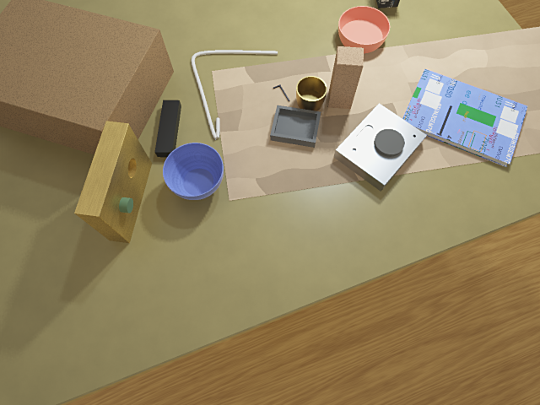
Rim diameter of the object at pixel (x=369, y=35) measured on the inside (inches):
3.3
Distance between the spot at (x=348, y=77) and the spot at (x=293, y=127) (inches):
4.5
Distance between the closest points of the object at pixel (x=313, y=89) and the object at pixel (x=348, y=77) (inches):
0.2
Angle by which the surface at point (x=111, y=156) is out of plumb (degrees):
90
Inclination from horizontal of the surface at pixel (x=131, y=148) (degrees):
90
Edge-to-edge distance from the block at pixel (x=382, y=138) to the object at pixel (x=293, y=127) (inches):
1.3
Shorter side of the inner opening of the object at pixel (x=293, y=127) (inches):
1.8
